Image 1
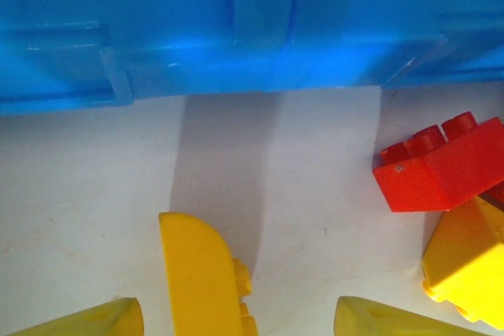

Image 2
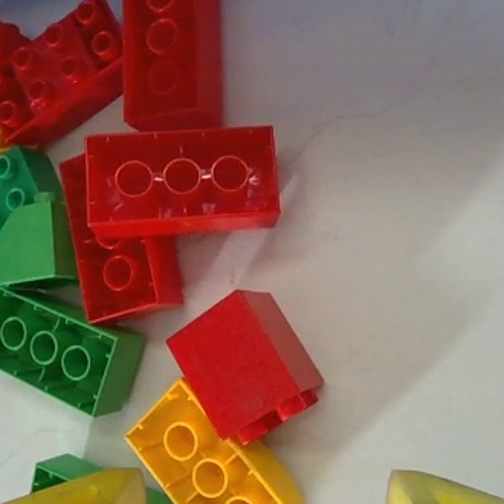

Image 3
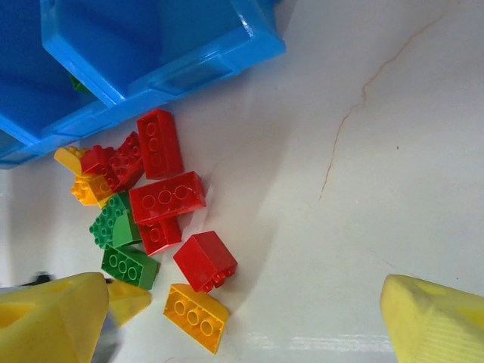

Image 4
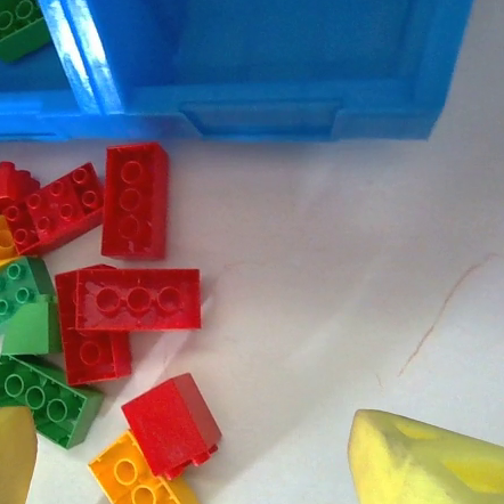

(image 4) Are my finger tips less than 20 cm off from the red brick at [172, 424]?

yep

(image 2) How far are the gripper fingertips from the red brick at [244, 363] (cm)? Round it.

10 cm

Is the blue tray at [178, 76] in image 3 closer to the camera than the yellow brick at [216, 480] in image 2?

nope

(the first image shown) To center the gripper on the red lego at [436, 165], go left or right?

right

